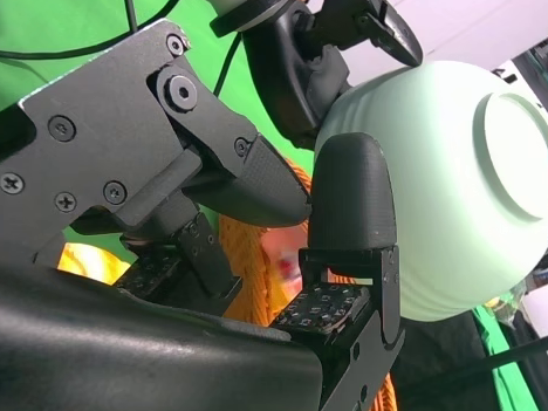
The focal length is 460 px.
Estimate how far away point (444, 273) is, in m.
0.290
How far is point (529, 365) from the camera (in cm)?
111.7
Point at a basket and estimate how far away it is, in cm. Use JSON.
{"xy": [258, 257], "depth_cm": 37.2}
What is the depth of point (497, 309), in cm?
106.8
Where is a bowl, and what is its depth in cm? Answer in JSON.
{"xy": [463, 180], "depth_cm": 27.0}
